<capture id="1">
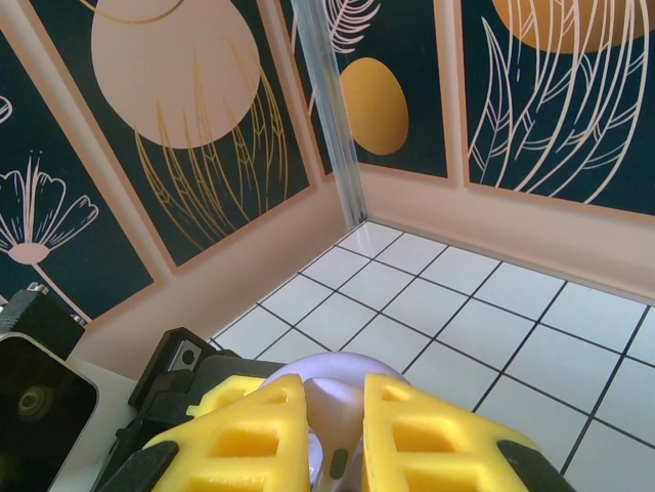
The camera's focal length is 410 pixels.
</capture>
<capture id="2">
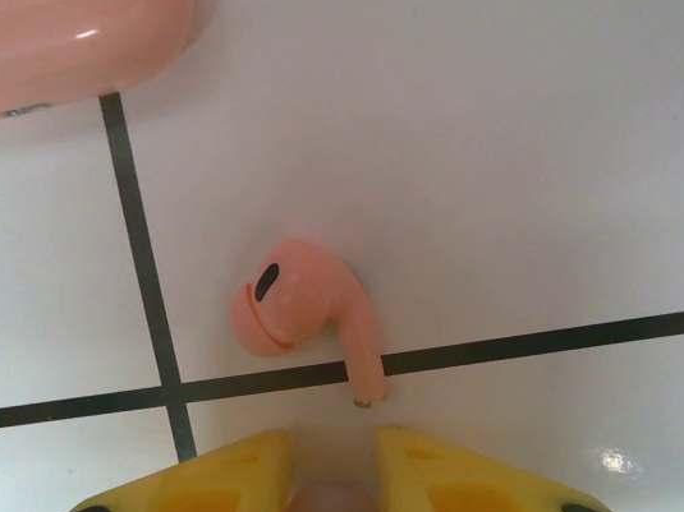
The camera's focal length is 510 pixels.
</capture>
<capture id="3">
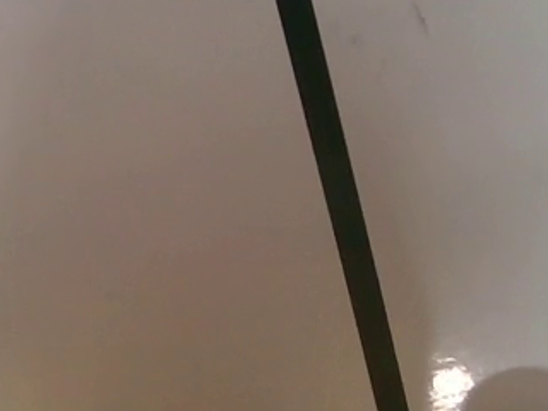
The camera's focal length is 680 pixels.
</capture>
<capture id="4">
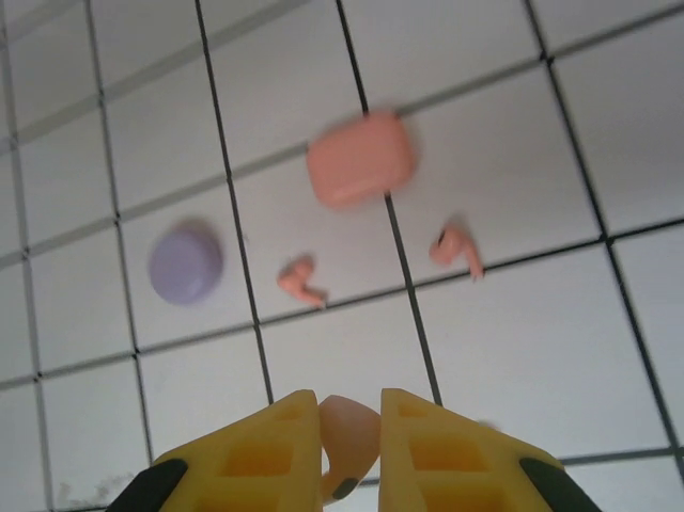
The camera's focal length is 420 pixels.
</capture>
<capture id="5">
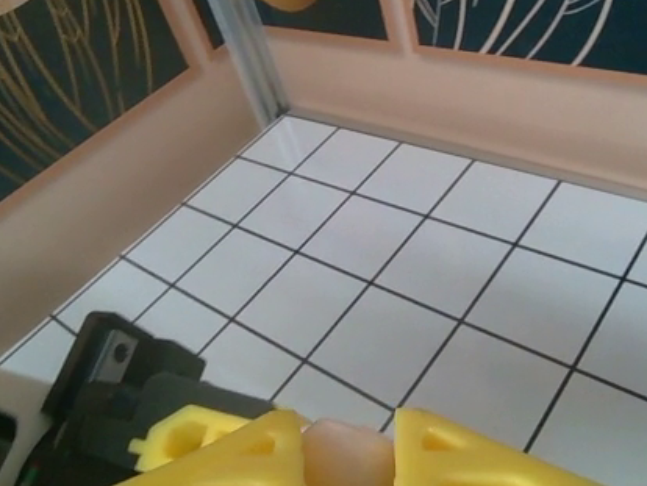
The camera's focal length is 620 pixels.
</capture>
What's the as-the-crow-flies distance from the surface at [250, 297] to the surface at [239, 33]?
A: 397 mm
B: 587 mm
A: 397 mm
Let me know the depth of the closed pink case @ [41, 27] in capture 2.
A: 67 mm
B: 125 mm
A: 67 mm
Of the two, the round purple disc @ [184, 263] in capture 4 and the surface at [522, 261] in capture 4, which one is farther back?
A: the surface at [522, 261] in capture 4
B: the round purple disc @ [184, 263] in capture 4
B: the round purple disc @ [184, 263] in capture 4
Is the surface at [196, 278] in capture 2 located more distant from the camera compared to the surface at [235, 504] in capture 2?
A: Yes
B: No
A: Yes
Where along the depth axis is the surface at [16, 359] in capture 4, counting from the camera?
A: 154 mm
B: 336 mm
B: 336 mm
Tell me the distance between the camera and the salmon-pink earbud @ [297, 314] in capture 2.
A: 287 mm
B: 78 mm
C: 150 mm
B: 78 mm
